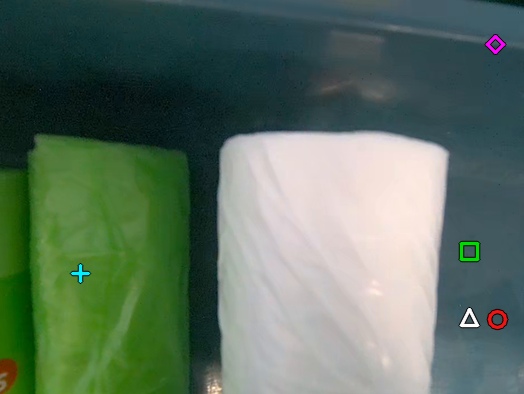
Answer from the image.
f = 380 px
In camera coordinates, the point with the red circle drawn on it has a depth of 0.151 m.
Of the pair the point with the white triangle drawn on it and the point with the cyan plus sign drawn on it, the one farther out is the point with the white triangle drawn on it.
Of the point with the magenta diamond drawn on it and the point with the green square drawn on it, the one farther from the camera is the point with the green square drawn on it.
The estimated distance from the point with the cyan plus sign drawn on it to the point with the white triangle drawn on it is 0.144 m.
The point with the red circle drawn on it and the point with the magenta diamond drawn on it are 0.128 m apart.
